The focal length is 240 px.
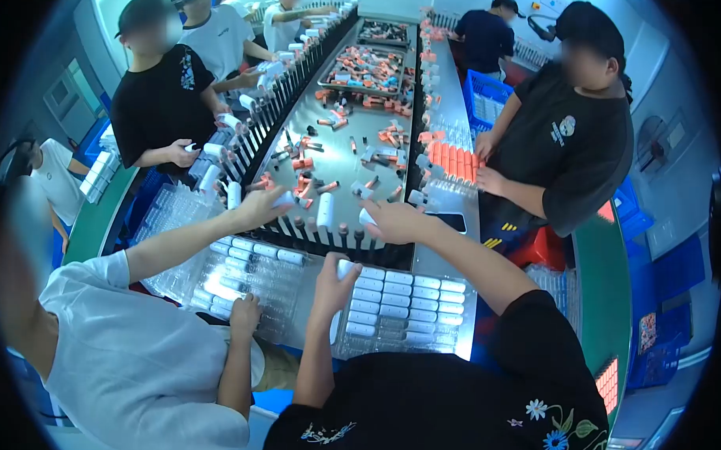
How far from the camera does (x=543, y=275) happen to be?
2.932 ft

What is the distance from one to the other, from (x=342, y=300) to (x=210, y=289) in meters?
0.500

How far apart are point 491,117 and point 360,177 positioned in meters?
0.976

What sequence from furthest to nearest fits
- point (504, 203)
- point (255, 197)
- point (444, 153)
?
1. point (444, 153)
2. point (504, 203)
3. point (255, 197)

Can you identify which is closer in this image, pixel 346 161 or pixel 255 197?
pixel 255 197

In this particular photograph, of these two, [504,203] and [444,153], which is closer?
[504,203]

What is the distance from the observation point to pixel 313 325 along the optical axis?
40.0cm

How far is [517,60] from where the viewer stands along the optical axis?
105.4 centimetres

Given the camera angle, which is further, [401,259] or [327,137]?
[327,137]

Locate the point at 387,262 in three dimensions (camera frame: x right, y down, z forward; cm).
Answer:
(8.9, 12.3, 79.3)

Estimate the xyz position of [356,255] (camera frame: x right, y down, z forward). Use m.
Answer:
(-0.011, 0.088, 0.701)

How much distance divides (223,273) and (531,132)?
3.501 ft

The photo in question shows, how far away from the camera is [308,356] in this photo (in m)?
0.385

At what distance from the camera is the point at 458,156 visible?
0.881 metres

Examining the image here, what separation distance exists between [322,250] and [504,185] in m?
0.640

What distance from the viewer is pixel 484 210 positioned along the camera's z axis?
0.900 m

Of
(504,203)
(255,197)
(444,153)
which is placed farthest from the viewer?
(444,153)

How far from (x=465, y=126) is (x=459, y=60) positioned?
1.267 m

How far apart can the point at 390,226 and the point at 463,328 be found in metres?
0.427

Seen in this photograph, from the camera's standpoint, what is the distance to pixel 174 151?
1.968ft

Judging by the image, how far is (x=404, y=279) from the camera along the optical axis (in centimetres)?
66.1

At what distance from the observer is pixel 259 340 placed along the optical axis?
600 mm

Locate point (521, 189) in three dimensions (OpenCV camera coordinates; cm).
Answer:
(52.9, -11.8, 66.3)
